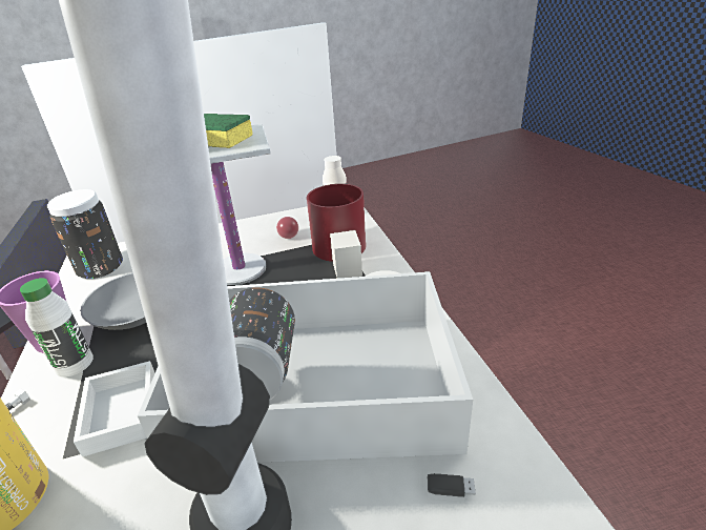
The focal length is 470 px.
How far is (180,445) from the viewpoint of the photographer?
0.286 metres

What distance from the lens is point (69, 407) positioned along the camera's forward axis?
0.517 m

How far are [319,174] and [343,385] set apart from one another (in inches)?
26.99

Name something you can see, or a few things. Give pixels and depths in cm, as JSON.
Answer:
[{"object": "bowl", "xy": [115, 305], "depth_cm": 67.4}, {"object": "ball", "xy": [287, 227], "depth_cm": 80.2}, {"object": "bottle", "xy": [56, 328], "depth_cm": 52.4}, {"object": "tray", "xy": [112, 408], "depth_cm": 50.9}]

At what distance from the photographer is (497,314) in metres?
2.074

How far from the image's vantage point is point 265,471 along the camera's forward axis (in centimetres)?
40.3

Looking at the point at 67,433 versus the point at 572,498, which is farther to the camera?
the point at 67,433

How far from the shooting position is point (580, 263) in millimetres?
2372

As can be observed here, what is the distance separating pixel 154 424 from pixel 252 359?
10.9cm

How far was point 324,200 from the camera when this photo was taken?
78.4 cm

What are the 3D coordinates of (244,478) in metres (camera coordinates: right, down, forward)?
(-0.080, 0.157, 0.336)

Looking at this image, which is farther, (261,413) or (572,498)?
(572,498)

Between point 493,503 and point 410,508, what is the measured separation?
0.071m

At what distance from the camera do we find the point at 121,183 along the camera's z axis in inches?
7.76

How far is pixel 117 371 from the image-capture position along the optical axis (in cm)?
52.8

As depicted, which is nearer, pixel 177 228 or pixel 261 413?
pixel 177 228

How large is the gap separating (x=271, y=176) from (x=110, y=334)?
1.853 feet

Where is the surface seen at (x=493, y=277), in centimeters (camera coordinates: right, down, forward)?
(66.6, 5.7, 231.4)
